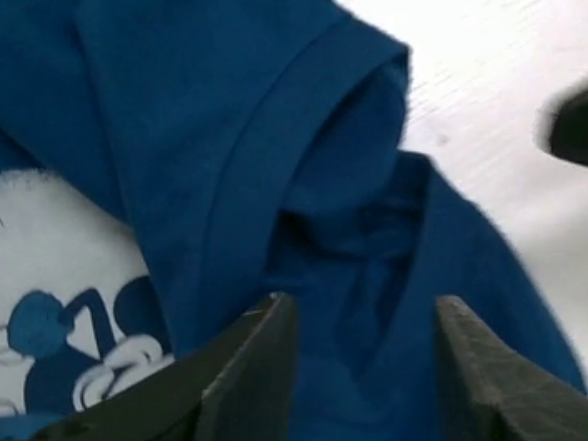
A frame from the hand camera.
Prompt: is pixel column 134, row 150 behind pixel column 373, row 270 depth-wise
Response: No

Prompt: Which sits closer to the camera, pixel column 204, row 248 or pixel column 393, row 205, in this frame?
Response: Pixel column 204, row 248

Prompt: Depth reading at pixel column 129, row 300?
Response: 9.3 in

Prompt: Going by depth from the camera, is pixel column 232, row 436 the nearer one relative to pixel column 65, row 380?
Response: Yes

